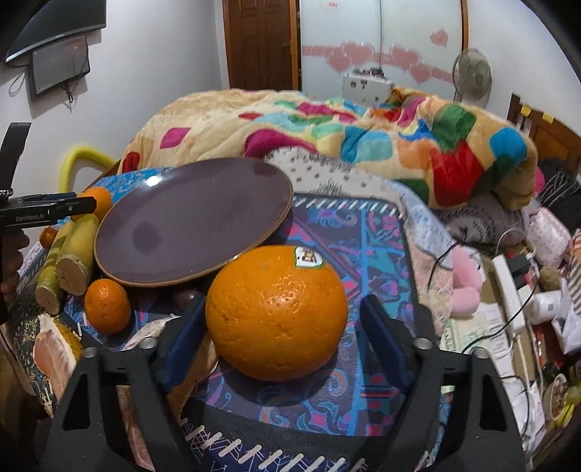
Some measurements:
**which one closer to camera, the purple plate at (189,225) or the spot at pixel (384,145)?**
the purple plate at (189,225)

**camera to the spot at pixel (257,70) distance pls
I need it in millimetres.**
approx. 2052 millimeters

**how far away is the spot at pixel (194,274) from the camera in this shot
I need it in millimetres.**
approx. 124 millimeters

**What distance is the spot at pixel (351,170) from the camera at? I need it in millimetres.**
approx. 252 millimeters

